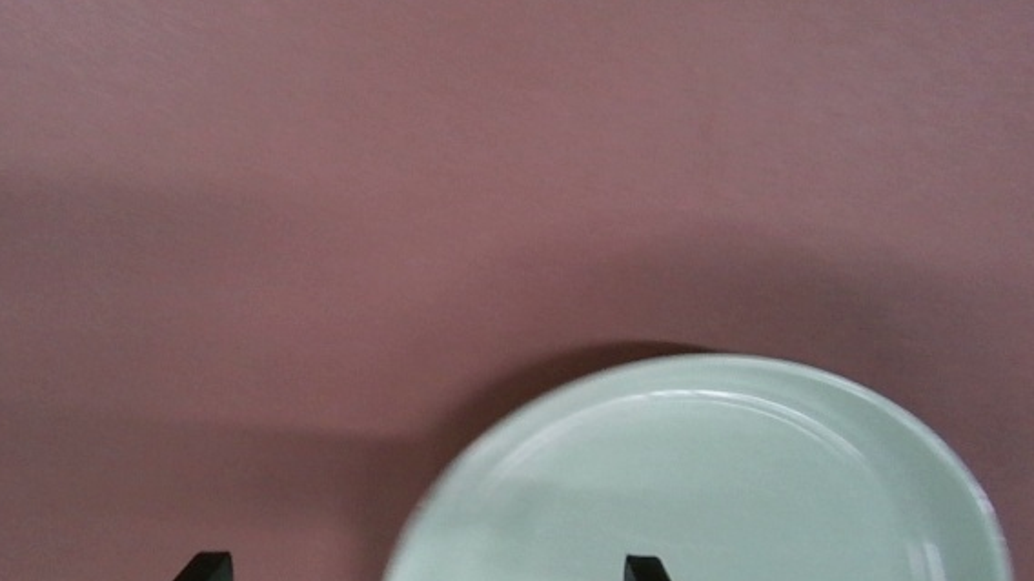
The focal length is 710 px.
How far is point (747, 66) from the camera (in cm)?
20.6
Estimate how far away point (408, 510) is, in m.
0.240
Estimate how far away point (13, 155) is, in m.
0.213
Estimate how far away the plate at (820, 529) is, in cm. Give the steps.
Real size ~ 18.6 cm
Edges: (385, 576), (1000, 531)
Size in the image = sqrt((1000 - 385)**2 + (576 - 531)**2) = 617 px
Depth = focal length * real size / size in the image = 710 * 18.6 / 617 = 21.4 cm
